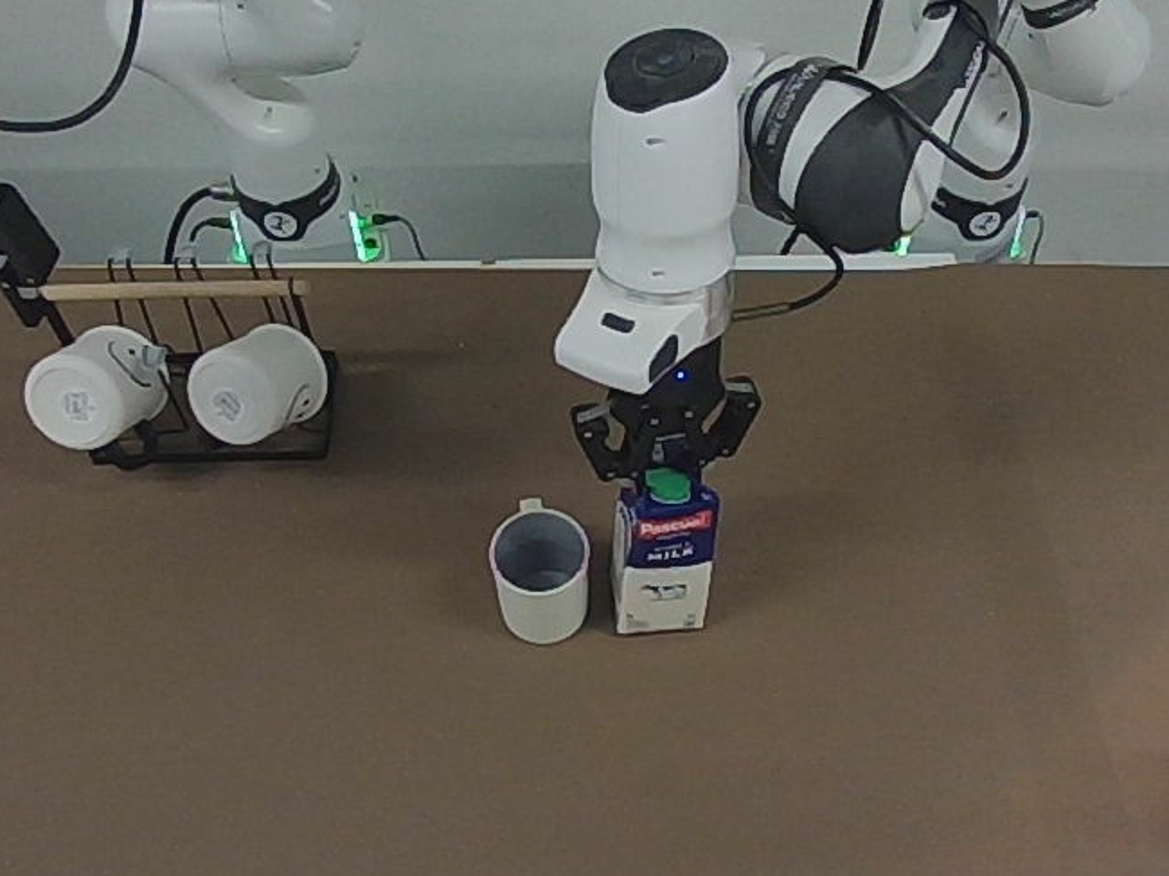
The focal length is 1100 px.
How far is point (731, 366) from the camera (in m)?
1.168
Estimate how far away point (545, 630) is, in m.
0.944
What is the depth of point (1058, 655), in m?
0.972
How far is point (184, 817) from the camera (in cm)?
87.7
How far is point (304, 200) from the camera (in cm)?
126.8
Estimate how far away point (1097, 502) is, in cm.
106.8
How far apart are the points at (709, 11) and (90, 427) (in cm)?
113.8
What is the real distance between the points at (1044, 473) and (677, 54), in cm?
64.5
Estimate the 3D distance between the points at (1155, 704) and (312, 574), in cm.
75.1
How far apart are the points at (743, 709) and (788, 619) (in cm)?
9.8
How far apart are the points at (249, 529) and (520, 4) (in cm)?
99.0
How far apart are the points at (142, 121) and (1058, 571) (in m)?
1.556
